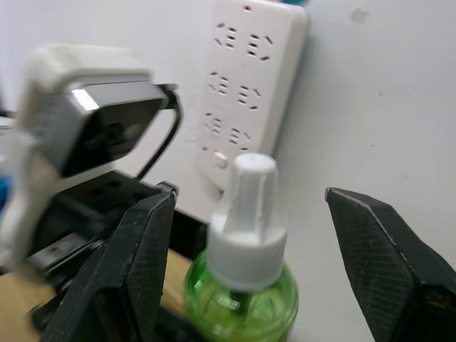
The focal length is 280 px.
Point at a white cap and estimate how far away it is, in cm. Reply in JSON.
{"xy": [247, 233], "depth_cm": 8.7}
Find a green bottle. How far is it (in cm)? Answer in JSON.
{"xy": [241, 290], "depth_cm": 9.3}
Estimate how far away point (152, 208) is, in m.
0.081
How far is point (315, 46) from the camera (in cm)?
21.9
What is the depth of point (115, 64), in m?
0.102
